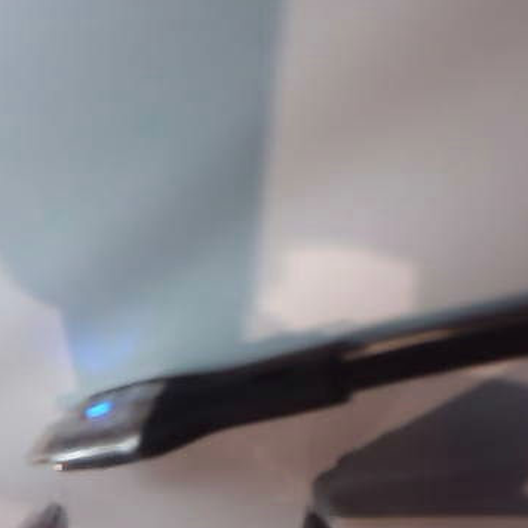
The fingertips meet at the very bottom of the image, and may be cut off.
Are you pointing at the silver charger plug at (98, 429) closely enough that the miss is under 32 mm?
yep
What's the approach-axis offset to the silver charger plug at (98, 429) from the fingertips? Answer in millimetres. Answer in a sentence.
Along where the gripper points, the separation between its tips and the silver charger plug at (98, 429) is 7 mm.
